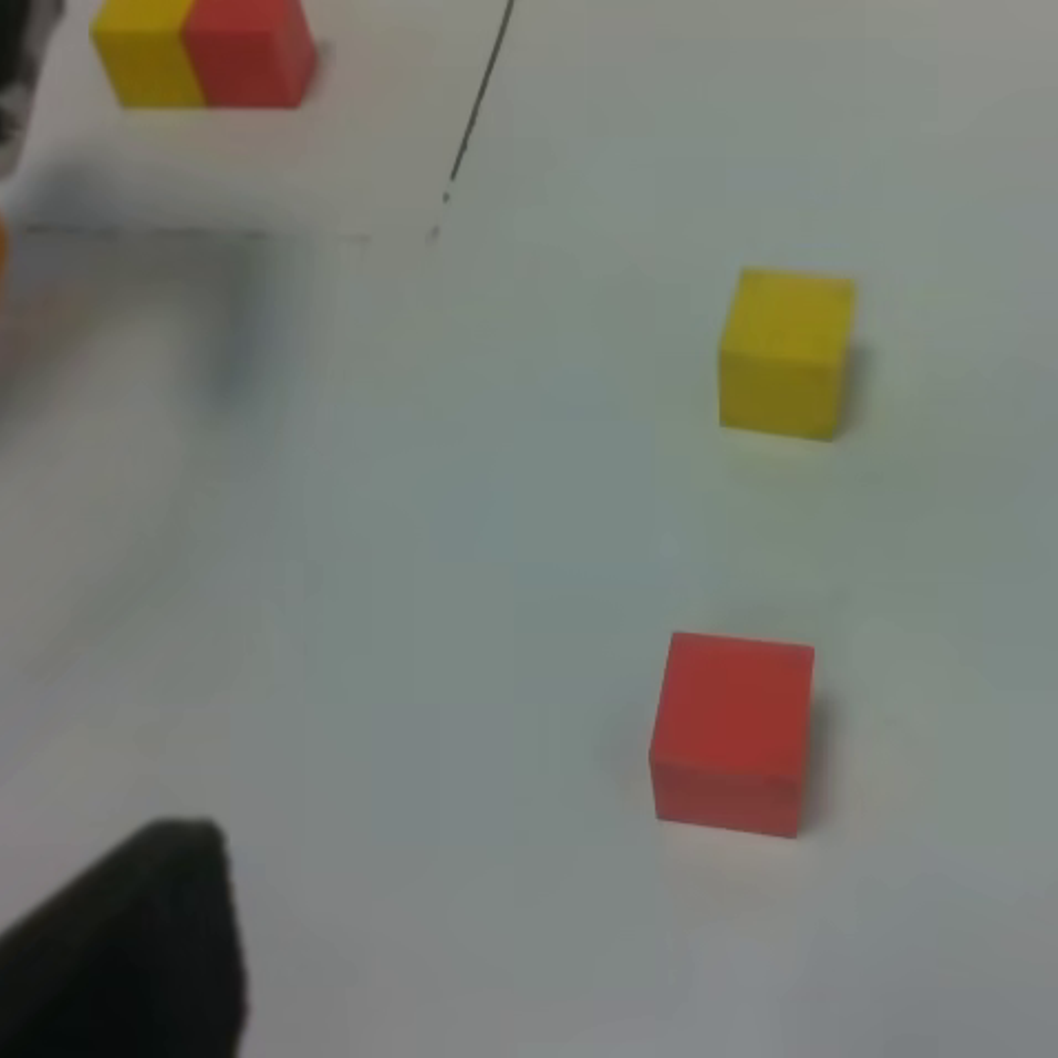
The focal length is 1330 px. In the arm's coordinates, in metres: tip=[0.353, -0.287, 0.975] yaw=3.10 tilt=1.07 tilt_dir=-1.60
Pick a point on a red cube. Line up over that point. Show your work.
Red cube: at (735, 733)
Spot straight below the gripper: below the image
Error right in the image ~ 0.012 m
Error up in the image ~ 0.130 m
Image right, in the arm's axes = (cos(yaw), sin(yaw)) = (cos(3.10), sin(3.10)) = (-0.999, 0.042)
Image up, in the arm's axes = (-sin(yaw), cos(yaw)) = (-0.042, -0.999)
Move = error right * image right + error up * image up = 0.012 * (-0.999, 0.042) + 0.130 * (-0.042, -0.999) = (-0.017, -0.129) m
New position = tip + move = (0.353, -0.287) + (-0.017, -0.129) = (0.336, -0.416) m
Length of the move = sqrt((-0.017)**2 + (-0.129)**2) = 0.130 m
Lined up before the move (within 0.02 m)? 0.130 >= 0.02, so no
